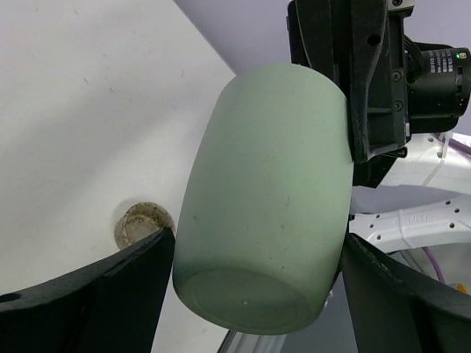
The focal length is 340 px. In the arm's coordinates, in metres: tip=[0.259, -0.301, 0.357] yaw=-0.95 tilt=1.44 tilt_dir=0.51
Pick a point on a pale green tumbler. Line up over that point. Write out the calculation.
Pale green tumbler: at (262, 226)
Going straight down, the gripper lands at: (62, 325)
Offset right in the picture: about -0.022 m, after correcting for the viewing angle (in raw pixels, the point is right of the landing spot)
Offset up in the picture: about -0.011 m, after correcting for the viewing angle (in raw pixels, the point is above the landing spot)
Picture right, in the arm's axes = (cos(yaw), sin(yaw)) = (cos(-0.95), sin(-0.95)) = (0.582, -0.813)
Picture up, in the arm's axes = (-sin(yaw), cos(yaw)) = (0.813, 0.582)
Move = offset right * picture right + offset up * picture up = -0.022 * (0.582, -0.813) + (-0.011) * (0.813, 0.582) = (-0.022, 0.011) m
New position = tip + move = (0.259, -0.301) + (-0.022, 0.011) = (0.237, -0.290) m
Length of the move = sqrt((-0.022)^2 + 0.011^2) = 0.025 m
Already lined up (within 0.02 m)? 0.025 >= 0.02, so no
